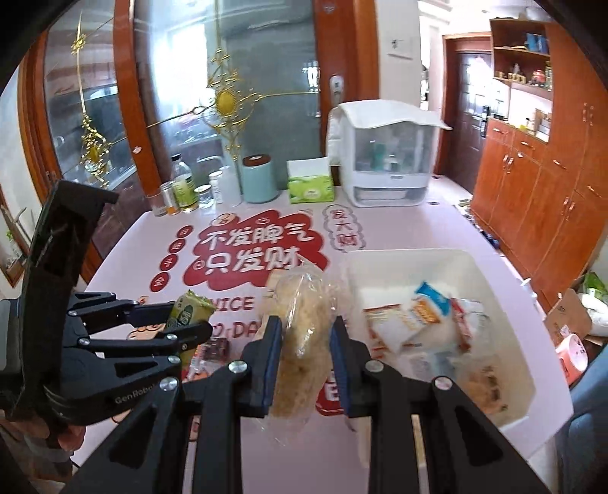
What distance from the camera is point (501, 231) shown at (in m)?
1.465

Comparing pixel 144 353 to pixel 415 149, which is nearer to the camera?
pixel 144 353

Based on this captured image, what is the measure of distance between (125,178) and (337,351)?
6.762ft

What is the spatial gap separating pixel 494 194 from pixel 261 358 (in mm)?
2267

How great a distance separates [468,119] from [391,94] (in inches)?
101.64

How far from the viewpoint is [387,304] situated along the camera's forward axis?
0.378 meters

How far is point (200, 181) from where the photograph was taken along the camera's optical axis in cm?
71.2

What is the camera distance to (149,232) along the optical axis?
632 millimetres

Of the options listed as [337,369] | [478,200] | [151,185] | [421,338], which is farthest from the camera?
[478,200]

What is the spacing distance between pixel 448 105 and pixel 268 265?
10.694 ft

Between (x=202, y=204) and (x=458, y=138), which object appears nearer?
(x=202, y=204)

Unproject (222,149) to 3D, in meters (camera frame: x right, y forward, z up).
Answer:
(-0.276, 0.676, 0.375)

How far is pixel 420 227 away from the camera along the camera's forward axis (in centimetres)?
55.3

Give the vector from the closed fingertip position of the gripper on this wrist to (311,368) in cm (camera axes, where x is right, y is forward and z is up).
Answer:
(0.2, -3.2, -1.1)

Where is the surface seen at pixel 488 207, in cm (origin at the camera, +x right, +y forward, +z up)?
(167.0, 158.5, 49.4)

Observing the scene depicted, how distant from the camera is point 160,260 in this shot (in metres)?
0.516

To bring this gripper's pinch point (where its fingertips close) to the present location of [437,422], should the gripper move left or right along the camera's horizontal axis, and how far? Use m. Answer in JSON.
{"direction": "right", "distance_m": 0.040}

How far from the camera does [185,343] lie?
13.2 cm

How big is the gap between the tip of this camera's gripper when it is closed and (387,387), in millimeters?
69

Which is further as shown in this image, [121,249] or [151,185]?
[151,185]

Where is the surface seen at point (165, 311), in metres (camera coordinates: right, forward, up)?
(-0.113, 0.162, -0.041)

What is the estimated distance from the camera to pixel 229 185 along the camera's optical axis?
0.660 m

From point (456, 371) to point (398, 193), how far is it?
0.513 metres

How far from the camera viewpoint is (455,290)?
380 millimetres

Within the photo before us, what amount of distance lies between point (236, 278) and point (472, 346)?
17.01 inches

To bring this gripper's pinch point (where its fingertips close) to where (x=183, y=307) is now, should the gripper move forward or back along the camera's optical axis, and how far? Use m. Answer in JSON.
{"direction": "forward", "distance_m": 0.040}

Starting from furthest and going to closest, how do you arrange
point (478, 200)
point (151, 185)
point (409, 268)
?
point (478, 200), point (151, 185), point (409, 268)
